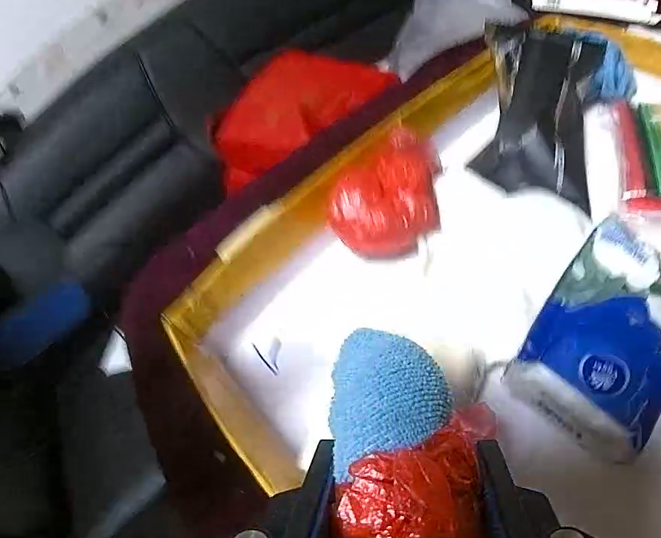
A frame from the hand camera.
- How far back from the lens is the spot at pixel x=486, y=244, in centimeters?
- Around 17.8 centimeters.
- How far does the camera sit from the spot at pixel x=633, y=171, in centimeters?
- That's 18.8 centimeters.
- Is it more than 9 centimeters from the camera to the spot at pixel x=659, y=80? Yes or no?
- yes
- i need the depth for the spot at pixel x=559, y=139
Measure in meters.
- The spot at pixel x=559, y=139 sits about 0.199 meters away.
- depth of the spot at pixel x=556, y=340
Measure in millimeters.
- Its depth is about 133 millimeters.
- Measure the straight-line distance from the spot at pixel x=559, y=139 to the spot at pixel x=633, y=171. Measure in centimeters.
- About 4.1 centimeters apart.
